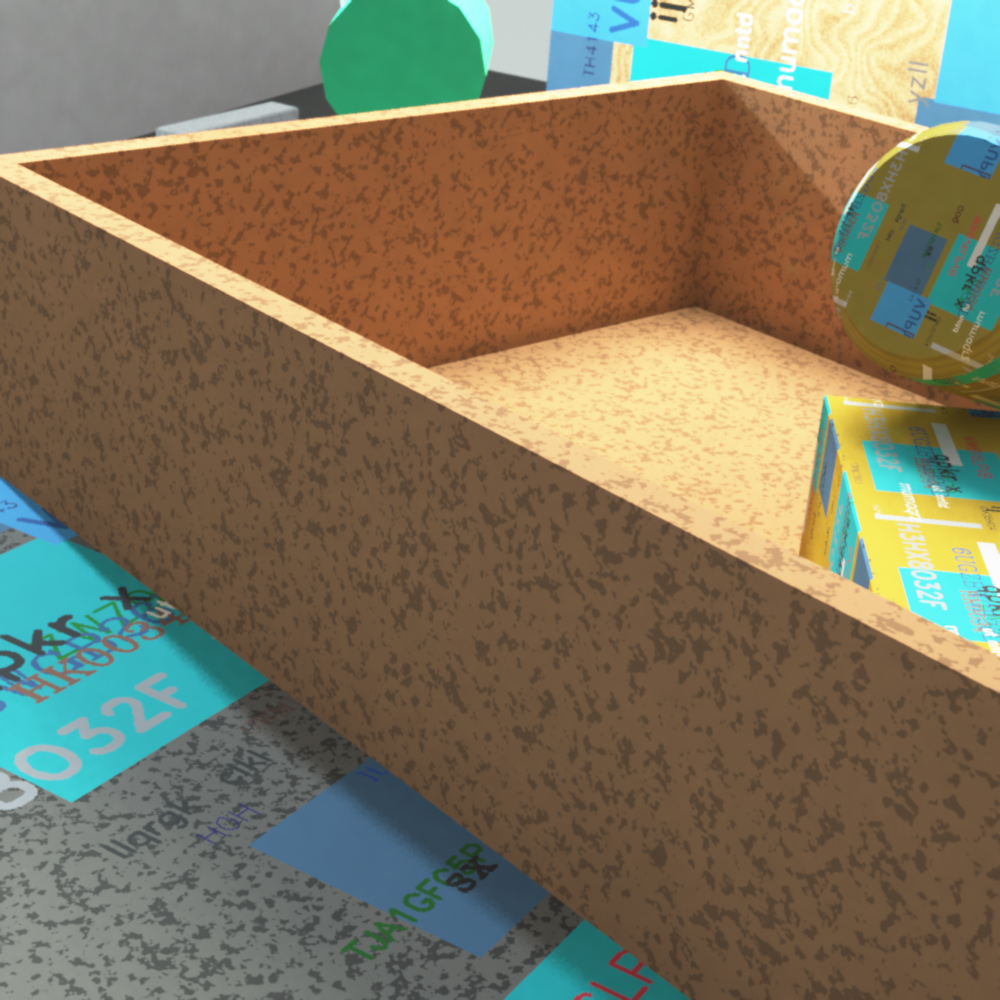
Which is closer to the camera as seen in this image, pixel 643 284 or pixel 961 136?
pixel 961 136

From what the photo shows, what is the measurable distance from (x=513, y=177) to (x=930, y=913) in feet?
1.629

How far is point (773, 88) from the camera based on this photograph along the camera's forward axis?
859 mm

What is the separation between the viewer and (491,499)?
0.454m

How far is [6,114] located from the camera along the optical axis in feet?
14.392

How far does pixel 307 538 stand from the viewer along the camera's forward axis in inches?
20.70

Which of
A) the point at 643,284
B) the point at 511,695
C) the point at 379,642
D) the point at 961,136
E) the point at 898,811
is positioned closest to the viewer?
the point at 898,811

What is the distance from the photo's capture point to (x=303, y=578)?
53.3 centimetres

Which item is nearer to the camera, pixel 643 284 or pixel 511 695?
pixel 511 695

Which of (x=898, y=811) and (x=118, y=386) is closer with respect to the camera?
(x=898, y=811)

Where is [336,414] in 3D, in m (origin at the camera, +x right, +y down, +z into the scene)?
(-0.046, -0.024, 0.499)

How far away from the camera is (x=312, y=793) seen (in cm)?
50.8

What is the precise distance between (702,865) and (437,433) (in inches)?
5.09

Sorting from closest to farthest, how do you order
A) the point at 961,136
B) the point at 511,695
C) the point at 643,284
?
1. the point at 511,695
2. the point at 961,136
3. the point at 643,284

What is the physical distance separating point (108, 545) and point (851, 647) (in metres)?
0.330

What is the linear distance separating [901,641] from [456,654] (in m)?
0.152

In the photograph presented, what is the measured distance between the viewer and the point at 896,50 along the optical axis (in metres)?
1.165

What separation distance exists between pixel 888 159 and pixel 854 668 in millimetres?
258

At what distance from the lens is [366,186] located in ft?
2.463

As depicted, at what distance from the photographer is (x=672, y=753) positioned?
0.424 metres

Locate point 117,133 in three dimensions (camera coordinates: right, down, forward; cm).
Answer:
(-102.8, -98.5, 479.4)

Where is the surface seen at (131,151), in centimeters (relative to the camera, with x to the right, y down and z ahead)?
(-13.9, -13.1, 67.1)

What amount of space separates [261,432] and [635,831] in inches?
6.77
